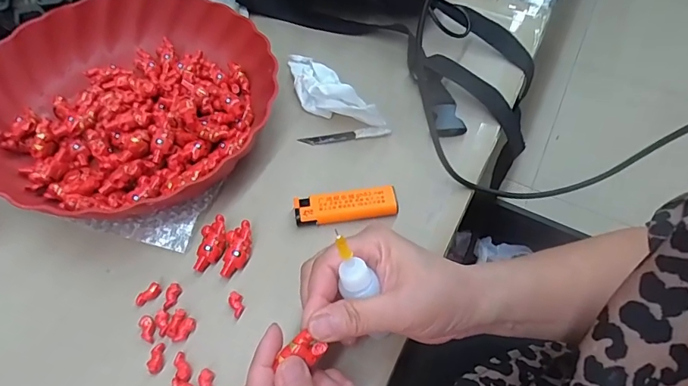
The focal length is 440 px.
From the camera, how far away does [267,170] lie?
0.387 m

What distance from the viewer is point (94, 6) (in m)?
0.426

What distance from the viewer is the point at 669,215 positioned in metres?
0.339

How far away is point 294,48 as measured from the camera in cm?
47.3

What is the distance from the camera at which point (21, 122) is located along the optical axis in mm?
364

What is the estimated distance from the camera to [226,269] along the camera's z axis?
319 millimetres

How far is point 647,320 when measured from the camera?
0.725 feet

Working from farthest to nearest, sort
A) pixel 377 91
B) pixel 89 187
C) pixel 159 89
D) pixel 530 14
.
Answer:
pixel 530 14
pixel 377 91
pixel 159 89
pixel 89 187

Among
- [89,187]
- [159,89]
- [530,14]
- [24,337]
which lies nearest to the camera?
[24,337]

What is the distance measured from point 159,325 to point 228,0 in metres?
0.329

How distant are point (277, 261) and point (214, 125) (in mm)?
132

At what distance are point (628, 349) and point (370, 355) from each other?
15.0 centimetres

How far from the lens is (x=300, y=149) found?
15.69 inches

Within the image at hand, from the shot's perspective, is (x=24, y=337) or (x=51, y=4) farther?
(x=51, y=4)

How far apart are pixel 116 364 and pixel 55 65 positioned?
0.953 ft

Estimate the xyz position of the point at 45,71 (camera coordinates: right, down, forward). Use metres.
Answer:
(-0.277, -0.113, 0.411)

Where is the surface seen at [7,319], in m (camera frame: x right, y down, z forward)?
(-0.240, 0.090, 0.316)

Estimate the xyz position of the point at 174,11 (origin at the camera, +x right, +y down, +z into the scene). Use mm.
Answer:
(-168, -180, 439)

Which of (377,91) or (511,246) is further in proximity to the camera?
(511,246)

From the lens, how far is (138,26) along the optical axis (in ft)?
1.462

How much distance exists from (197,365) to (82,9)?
0.352m

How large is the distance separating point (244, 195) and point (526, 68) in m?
0.324

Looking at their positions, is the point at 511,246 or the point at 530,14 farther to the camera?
the point at 511,246
